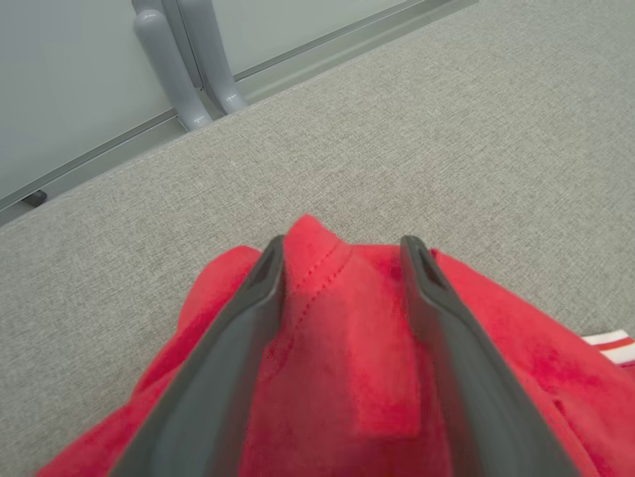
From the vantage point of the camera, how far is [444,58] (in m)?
0.18

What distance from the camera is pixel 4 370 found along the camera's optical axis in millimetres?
114

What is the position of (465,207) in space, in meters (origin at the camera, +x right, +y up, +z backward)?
(0.068, 0.014, -0.146)

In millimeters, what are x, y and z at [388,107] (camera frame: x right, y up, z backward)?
(36, 66, -160)

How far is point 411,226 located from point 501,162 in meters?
0.07

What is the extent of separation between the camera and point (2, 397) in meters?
0.11

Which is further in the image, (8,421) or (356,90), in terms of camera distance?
(356,90)

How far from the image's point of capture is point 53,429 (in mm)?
105

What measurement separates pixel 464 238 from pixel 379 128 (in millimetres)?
66

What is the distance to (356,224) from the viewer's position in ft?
0.44

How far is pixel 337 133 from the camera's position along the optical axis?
0.511 ft

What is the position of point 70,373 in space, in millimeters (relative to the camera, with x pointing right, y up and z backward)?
(-84, -46, -113)

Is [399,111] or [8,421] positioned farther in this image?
[399,111]

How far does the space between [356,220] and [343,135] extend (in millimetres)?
46

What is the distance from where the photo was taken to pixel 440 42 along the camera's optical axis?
18.4 centimetres

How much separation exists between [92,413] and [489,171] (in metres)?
0.19

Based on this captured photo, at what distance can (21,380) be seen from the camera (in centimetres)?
11.2

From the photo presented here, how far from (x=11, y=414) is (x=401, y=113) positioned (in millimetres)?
194

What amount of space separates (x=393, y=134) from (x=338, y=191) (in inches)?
1.68

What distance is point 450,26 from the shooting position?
0.19 metres
